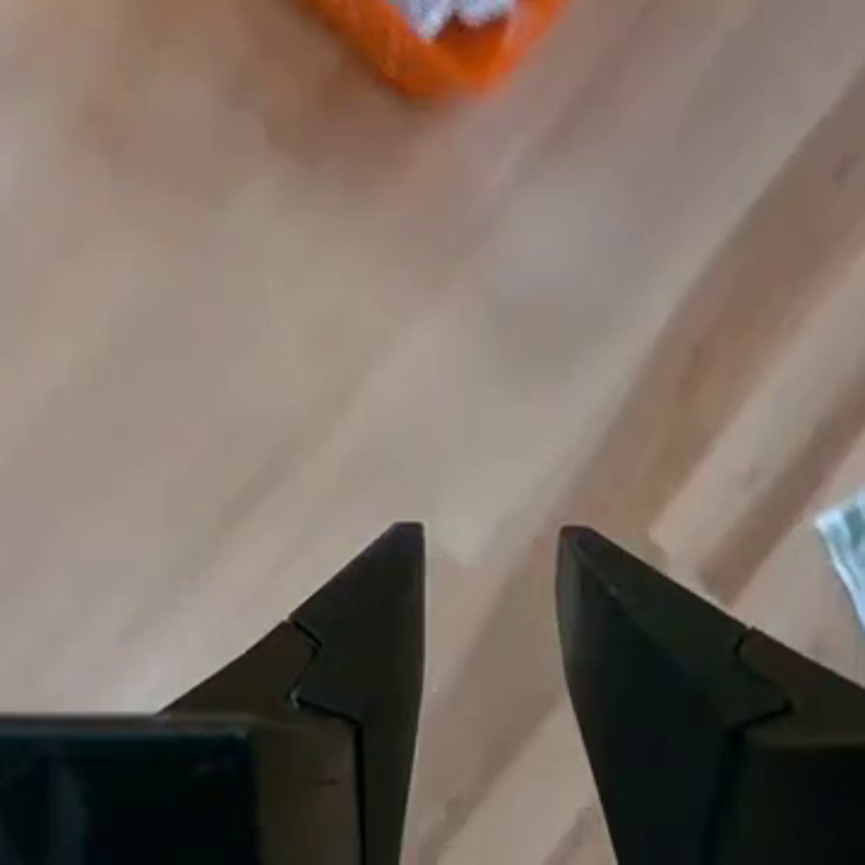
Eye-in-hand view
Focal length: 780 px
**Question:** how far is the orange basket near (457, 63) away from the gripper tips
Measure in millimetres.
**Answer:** 139

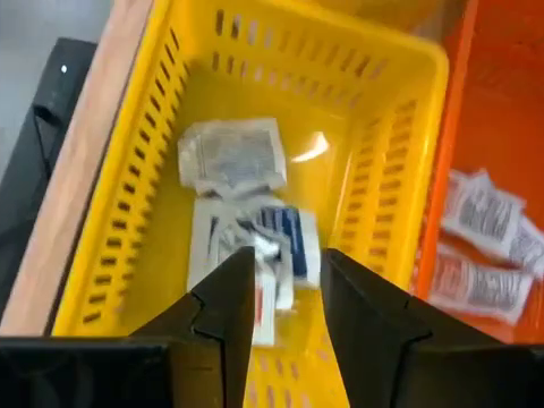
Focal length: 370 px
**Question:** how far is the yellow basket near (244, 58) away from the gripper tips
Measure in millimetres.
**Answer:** 110

